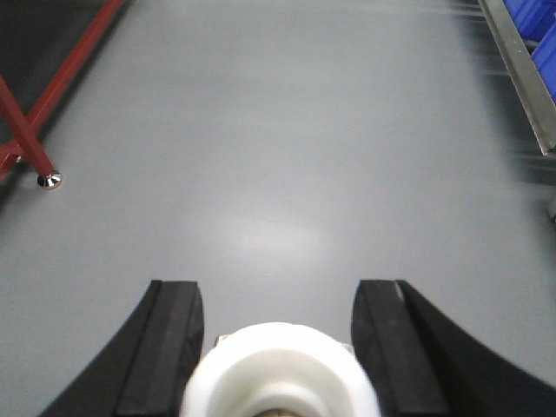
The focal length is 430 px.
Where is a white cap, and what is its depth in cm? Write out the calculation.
Location: (283, 369)
Opposite edges: (195, 369), (362, 369)
Size in pixels = 362 - 195 = 167 px
Physical size ≈ 4.0 cm
Depth = focal length · physical size / size in pixels = 430 · 4.0 / 167 = 10.3 cm
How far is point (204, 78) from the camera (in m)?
1.89
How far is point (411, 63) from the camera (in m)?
1.98
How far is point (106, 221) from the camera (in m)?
1.40
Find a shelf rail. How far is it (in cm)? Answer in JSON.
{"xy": [520, 77], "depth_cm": 150.3}
